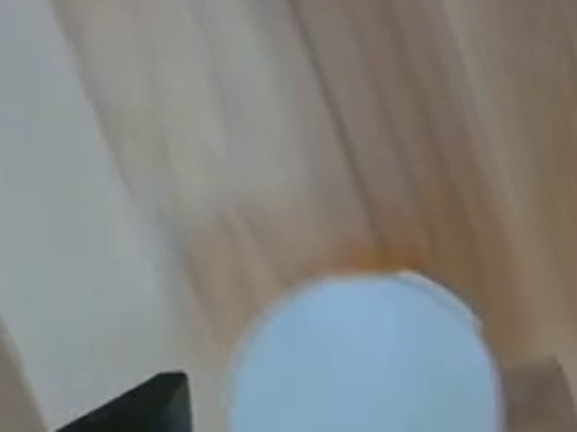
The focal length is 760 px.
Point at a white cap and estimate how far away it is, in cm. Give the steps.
Position in the image: (367, 376)
Edges: (231, 406), (500, 406)
Size in the image = 500 - 231 = 269 px
Actual size ≈ 4.4 cm
Depth = focal length × actual size / size in the image = 760 × 4.4 / 269 = 12.4 cm
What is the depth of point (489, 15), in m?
0.178
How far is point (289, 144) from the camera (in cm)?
18.5
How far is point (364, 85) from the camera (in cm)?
18.2
